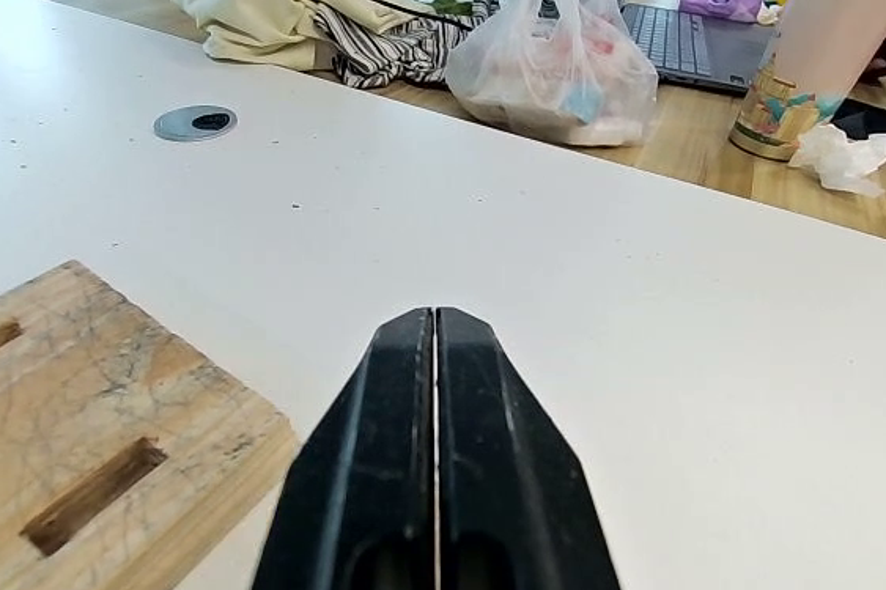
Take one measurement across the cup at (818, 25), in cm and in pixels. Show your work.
Real size: about 7.3 cm
Edges: (784, 12), (877, 49)
Apparent size = sqrt((877 - 784)^2 + (49 - 12)^2) = 100 px
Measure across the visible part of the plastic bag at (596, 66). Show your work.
Real size: about 16.4 cm
Edges: (500, 2), (654, 104)
Apparent size = sqrt((654 - 500)^2 + (104 - 2)^2) = 185 px
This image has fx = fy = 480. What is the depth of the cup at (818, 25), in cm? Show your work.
Distance from the camera = focal length * real size / apparent size = 480 * 7.3 / 100 = 35.0 cm
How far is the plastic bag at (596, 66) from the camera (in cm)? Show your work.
Distance from the camera = focal length * real size / apparent size = 480 * 16.4 / 185 = 42.6 cm
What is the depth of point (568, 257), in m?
0.296
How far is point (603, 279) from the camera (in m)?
0.282
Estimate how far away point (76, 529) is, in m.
0.136
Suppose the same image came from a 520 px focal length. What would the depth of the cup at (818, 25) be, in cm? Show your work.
Distance from the camera = focal length * real size / apparent size = 520 * 7.3 / 100 = 38.0 cm
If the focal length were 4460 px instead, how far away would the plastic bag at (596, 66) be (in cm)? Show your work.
Distance from the camera = focal length * real size / apparent size = 4460 * 16.4 / 185 = 395.4 cm
